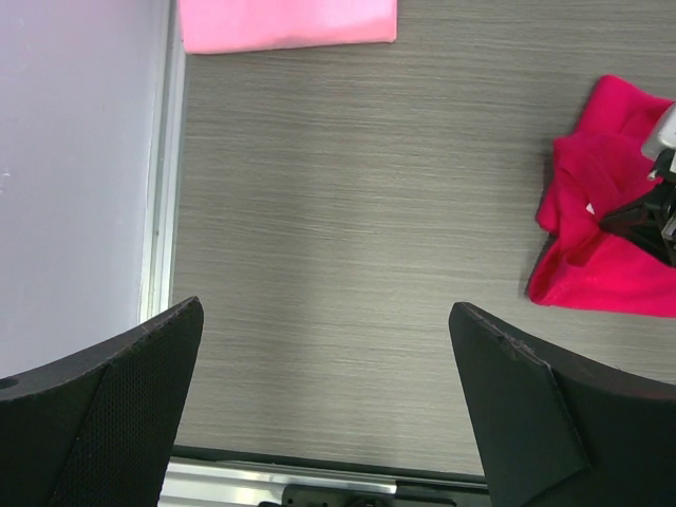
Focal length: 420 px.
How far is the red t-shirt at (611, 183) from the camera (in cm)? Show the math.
Physical size ≈ 25.2 cm
Endpoints: (600, 310), (621, 79)
Size in the image = √((621 - 600)² + (310 - 79)²) = 232 px
Depth = focal length × physical size / size in the image = 420 × 25.2 / 232 = 45.6 cm
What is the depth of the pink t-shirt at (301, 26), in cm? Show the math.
Physical size ≈ 23.6 cm
Endpoints: (181, 26), (396, 26)
Size in the image = 396 - 181 = 215 px
Depth = focal length × physical size / size in the image = 420 × 23.6 / 215 = 46.1 cm
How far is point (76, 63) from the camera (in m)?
0.367
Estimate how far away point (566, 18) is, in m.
0.461
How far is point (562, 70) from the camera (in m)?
0.462
